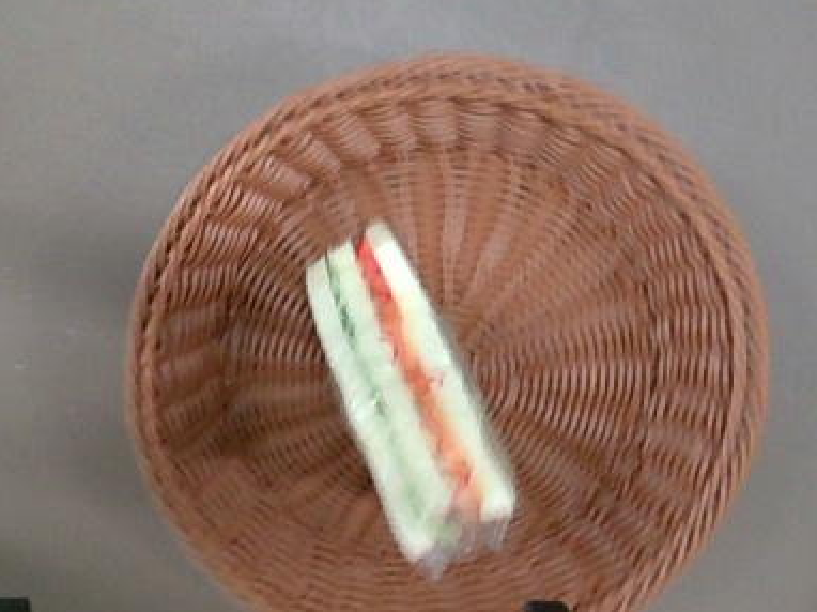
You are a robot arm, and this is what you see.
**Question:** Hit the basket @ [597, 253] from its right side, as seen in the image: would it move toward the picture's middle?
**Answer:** yes

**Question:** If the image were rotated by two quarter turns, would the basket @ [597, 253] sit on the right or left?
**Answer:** left

